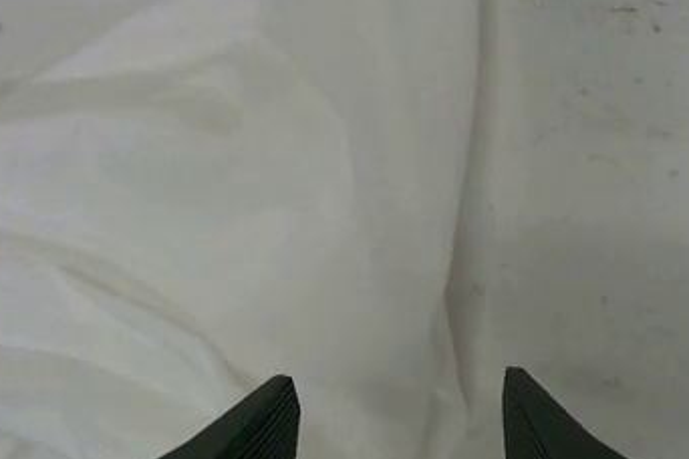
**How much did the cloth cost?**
I can't tell the cloth's price from the photo.

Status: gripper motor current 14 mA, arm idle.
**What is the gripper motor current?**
The gripper motor current is 14 mA.

**What side-to-side motion aligns the claw with the fabric at [182, 242]? (in centimeters)**
Just about 7.1 centimeters left.

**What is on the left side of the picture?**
A wrinkled white cloth

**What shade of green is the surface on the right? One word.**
White

